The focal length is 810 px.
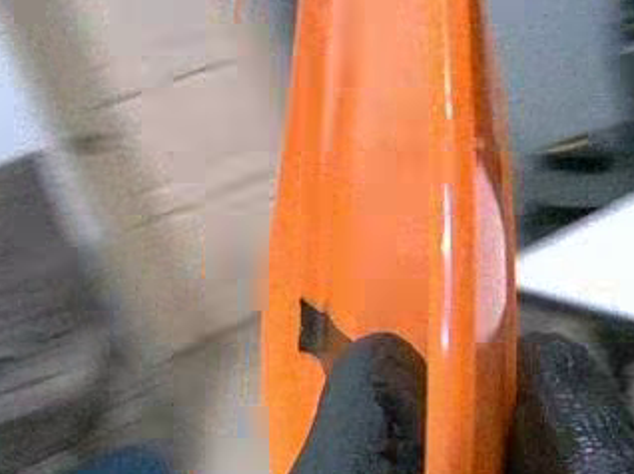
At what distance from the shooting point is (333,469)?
66 millimetres

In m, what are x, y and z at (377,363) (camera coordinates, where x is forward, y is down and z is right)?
(0.079, 0.012, 0.006)

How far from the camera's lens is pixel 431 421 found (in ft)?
0.207

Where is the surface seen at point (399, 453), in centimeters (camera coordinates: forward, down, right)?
(6.7, 1.8, 0.7)

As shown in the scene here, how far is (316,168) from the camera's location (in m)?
0.185

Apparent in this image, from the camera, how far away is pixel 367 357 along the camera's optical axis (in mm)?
81

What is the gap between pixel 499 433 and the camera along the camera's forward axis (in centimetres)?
6.7

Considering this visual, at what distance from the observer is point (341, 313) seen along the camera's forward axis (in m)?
0.170

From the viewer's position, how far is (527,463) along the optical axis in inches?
2.61

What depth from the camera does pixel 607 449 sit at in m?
0.064

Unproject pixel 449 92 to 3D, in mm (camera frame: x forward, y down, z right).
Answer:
(68, -12, 11)

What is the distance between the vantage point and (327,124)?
0.591ft
